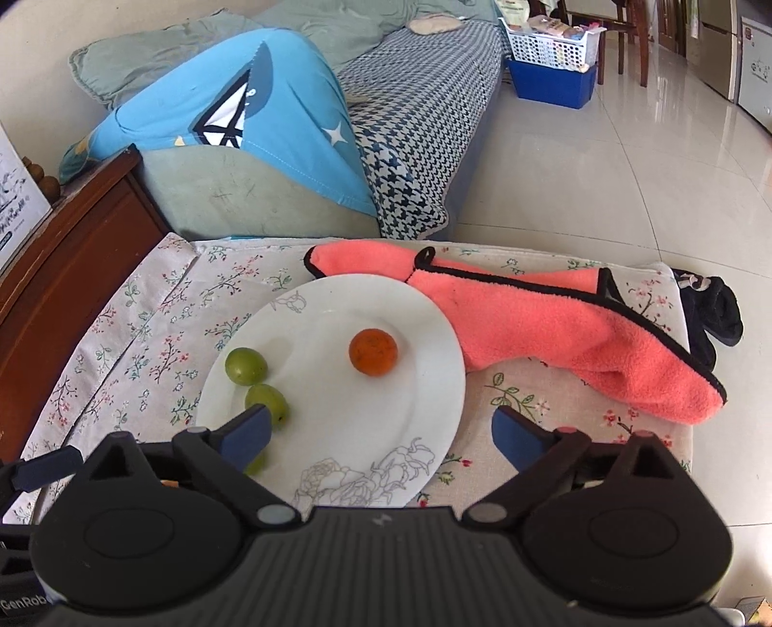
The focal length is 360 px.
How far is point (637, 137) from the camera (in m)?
0.97
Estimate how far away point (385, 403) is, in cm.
22.6
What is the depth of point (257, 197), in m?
0.37
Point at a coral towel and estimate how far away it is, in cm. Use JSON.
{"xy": [569, 319], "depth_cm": 18.9}
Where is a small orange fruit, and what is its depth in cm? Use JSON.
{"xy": [371, 349], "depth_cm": 22.6}
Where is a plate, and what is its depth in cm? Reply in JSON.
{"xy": [360, 441], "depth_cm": 21.6}
